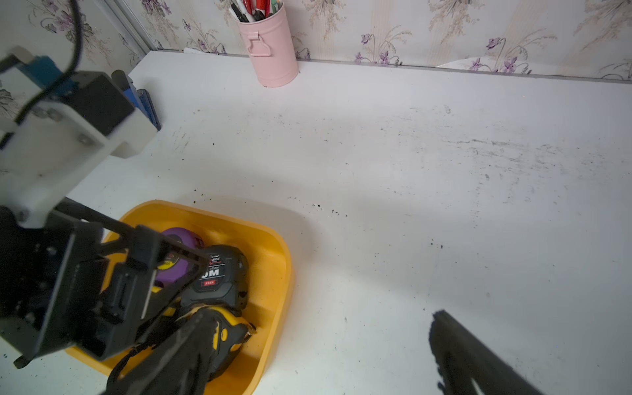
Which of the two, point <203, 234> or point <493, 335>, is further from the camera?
point <203, 234>

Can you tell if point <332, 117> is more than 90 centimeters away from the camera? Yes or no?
no

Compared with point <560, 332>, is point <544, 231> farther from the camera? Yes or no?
yes

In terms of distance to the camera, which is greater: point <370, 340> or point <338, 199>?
point <338, 199>

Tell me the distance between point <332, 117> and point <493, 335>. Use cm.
36.1

